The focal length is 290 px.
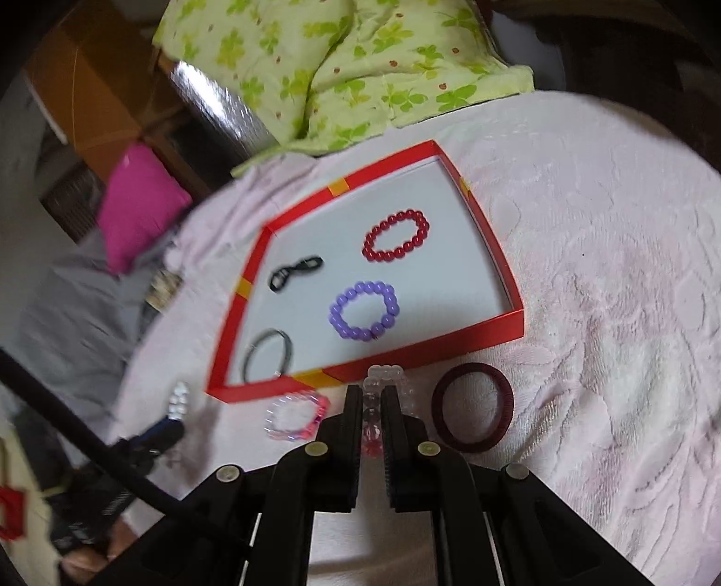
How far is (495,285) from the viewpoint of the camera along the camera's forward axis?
18.1 cm

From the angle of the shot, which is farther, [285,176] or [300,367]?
[285,176]

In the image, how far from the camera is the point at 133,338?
0.597 metres

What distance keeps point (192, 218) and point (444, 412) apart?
810mm

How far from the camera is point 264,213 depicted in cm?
55.9

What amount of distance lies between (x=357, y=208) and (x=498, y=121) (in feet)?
0.923

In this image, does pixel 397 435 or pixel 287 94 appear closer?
pixel 397 435

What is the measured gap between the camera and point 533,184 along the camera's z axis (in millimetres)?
231

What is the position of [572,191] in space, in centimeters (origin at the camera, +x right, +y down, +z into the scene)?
(19.6, -10.1, 20.2)

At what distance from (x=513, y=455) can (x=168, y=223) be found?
3.122 ft

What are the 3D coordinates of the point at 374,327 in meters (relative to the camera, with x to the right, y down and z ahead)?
(0.010, 0.025, 0.204)

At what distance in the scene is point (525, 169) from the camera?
0.251 meters

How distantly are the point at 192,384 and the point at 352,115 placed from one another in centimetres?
67.9

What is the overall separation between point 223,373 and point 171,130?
1.011 metres

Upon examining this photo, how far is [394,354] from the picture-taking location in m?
0.162

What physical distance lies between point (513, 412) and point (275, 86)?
0.945m

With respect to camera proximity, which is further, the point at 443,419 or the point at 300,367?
the point at 300,367

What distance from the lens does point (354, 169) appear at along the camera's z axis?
18.38 inches

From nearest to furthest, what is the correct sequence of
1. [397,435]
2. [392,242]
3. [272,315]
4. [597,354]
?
[397,435] → [597,354] → [392,242] → [272,315]

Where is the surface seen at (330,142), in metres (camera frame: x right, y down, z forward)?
(-0.072, -0.363, 0.619)

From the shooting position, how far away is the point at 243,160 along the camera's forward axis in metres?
0.982

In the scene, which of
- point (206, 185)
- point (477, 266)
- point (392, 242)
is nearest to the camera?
point (477, 266)

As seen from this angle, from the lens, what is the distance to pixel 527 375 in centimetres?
13.7
